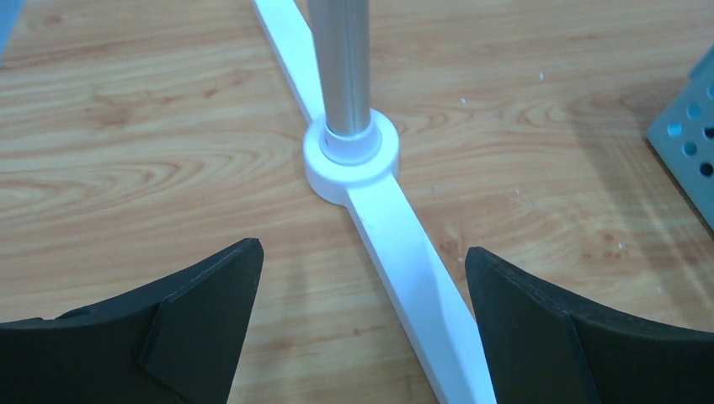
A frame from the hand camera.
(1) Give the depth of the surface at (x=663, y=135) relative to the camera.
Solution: ~22.0 centimeters.
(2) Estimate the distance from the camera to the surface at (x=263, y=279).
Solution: ~20.4 centimeters.
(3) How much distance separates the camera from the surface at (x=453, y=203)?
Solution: ~22.1 centimeters.
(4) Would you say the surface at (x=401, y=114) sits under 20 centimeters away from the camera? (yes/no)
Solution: No.
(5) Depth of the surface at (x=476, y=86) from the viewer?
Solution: ~26.4 centimeters.
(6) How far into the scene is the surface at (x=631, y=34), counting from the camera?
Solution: ~28.3 centimeters.
